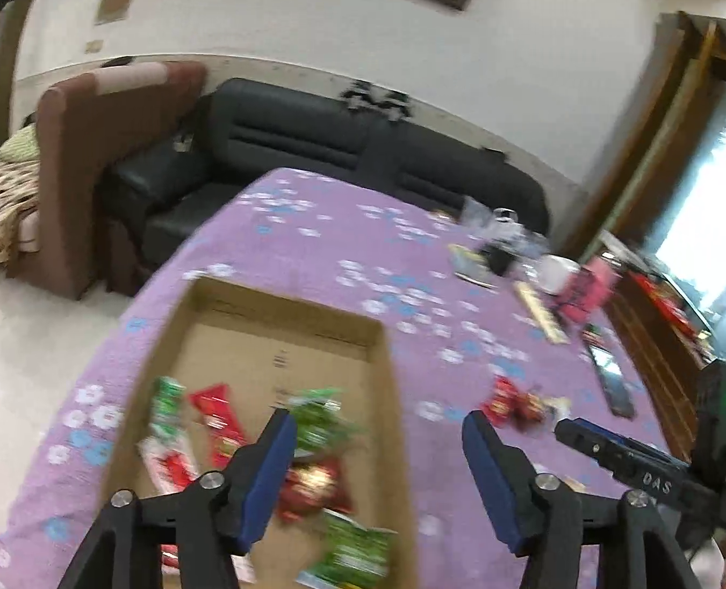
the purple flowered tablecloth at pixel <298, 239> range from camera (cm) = 47.5
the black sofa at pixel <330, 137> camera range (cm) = 135.3
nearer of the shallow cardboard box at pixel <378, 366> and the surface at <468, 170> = shallow cardboard box at pixel <378, 366>
